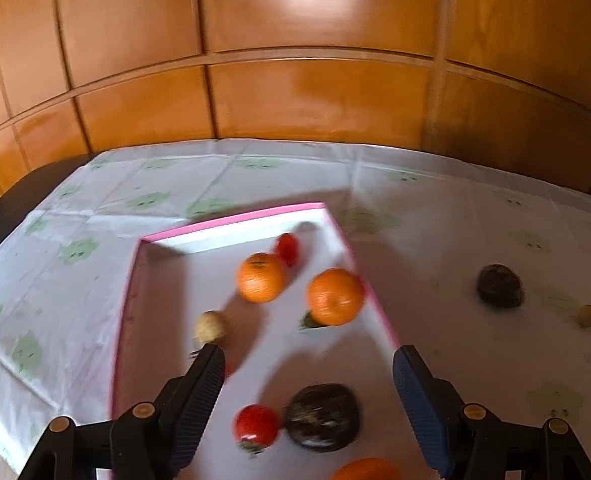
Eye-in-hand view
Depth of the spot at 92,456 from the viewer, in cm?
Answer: 5.3 cm.
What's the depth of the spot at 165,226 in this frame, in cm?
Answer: 33.7 cm.
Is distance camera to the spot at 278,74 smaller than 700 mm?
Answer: Yep.
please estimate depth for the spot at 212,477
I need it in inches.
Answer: 5.5 in.
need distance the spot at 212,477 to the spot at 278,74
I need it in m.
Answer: 0.521 m.
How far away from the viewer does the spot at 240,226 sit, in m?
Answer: 0.294 m.
